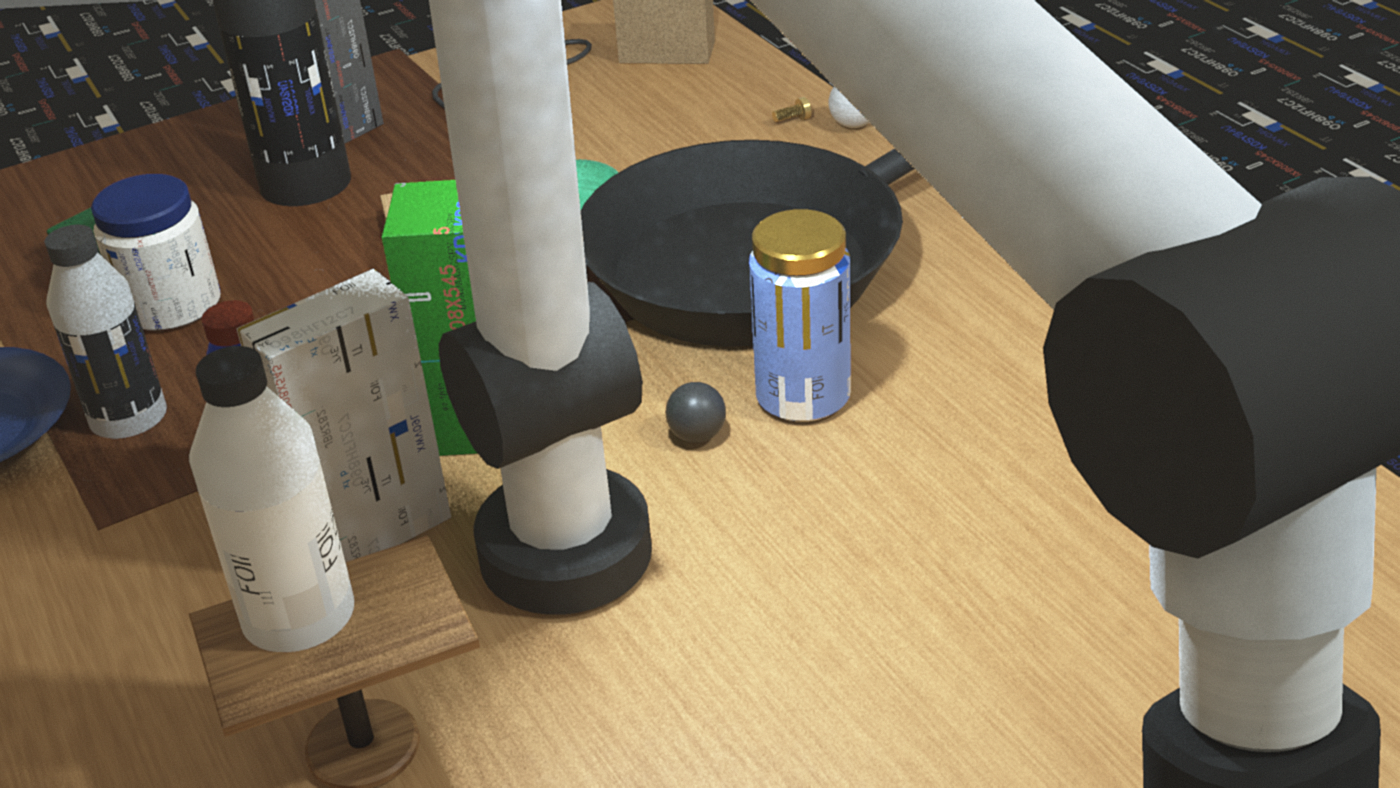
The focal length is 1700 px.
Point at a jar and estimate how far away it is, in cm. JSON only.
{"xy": [801, 314], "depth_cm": 106.8}
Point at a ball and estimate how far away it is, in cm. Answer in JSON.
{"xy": [695, 412], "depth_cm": 109.0}
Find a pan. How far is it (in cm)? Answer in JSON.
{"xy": [709, 222], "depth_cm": 132.4}
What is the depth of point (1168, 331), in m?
0.429
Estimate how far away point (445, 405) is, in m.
1.094
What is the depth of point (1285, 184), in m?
2.791
